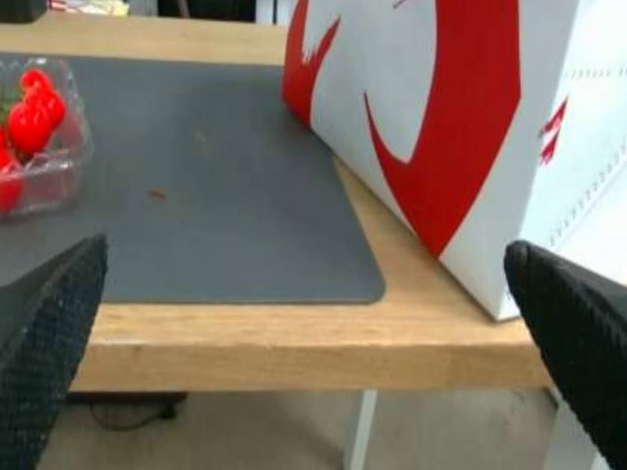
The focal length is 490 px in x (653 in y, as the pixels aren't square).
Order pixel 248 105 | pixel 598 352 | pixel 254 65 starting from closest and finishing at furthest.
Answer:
pixel 598 352 → pixel 248 105 → pixel 254 65

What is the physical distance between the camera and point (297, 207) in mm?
336

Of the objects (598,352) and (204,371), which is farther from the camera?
(204,371)

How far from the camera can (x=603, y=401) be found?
0.096m

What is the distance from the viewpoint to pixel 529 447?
4.445 ft

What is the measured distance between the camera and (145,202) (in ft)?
1.047

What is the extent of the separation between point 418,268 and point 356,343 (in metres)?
0.072

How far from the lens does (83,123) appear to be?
315mm

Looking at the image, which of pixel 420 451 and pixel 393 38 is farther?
pixel 420 451

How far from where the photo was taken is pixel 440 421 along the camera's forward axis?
136.9cm

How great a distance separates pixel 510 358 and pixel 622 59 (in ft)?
0.380

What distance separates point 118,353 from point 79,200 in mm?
125

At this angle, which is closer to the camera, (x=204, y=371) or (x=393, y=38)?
(x=204, y=371)

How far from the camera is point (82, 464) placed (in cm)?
109.4

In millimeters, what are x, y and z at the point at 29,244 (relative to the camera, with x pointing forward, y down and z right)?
(268, 5, -168)

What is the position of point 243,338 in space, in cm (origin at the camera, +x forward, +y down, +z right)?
(23.4, 3.8, -3.5)

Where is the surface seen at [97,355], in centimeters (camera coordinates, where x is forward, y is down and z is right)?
(22.2, 4.4, -10.4)

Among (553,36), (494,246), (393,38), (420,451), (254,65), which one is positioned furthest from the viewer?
(420,451)

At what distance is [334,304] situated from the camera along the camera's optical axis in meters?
0.261

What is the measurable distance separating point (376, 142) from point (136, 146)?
0.195 metres

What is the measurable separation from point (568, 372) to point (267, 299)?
0.561ft

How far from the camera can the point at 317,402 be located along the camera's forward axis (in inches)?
53.18

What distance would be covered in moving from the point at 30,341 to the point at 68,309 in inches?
0.65
